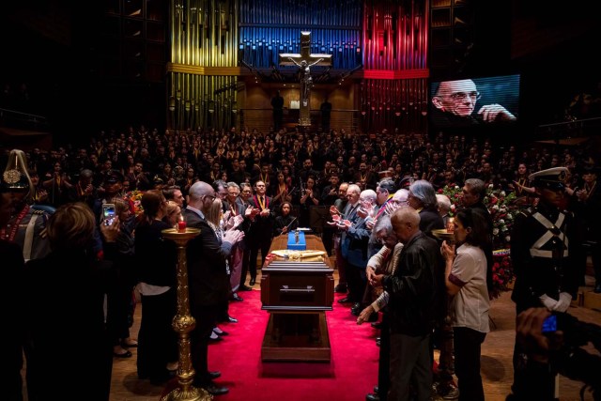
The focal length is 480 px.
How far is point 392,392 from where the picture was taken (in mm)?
3045

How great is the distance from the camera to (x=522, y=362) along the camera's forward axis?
2.05 metres

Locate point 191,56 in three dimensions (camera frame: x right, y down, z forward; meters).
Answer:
(-4.11, -5.39, 17.97)

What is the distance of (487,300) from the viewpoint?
10.6ft

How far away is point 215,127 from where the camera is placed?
18062 millimetres

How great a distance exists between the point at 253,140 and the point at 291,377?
9.51m

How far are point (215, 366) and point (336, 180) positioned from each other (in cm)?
517

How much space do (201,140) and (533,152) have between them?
8826 millimetres

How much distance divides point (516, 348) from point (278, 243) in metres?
2.85

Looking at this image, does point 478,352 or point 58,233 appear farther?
point 478,352

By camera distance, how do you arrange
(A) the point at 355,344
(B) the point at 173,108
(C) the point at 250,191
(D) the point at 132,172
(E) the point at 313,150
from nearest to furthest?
(A) the point at 355,344 < (C) the point at 250,191 < (D) the point at 132,172 < (E) the point at 313,150 < (B) the point at 173,108

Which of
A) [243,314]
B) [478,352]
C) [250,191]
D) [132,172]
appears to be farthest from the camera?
[132,172]

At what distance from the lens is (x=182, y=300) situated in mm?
3449

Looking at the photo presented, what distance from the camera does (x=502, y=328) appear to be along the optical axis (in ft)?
17.7

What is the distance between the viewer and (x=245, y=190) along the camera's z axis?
22.7ft

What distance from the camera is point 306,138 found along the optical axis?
1334 cm

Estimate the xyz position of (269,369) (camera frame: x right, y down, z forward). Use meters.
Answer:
(-0.28, 1.48, 4.19)

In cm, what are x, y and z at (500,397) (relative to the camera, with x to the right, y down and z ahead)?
(156, 154, 374)

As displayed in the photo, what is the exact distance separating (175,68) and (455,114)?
10.1m

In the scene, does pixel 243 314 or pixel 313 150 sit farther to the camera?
pixel 313 150

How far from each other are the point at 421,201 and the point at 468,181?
2.28 feet

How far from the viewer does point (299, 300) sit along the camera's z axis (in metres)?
4.27

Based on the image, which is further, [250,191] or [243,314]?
[250,191]
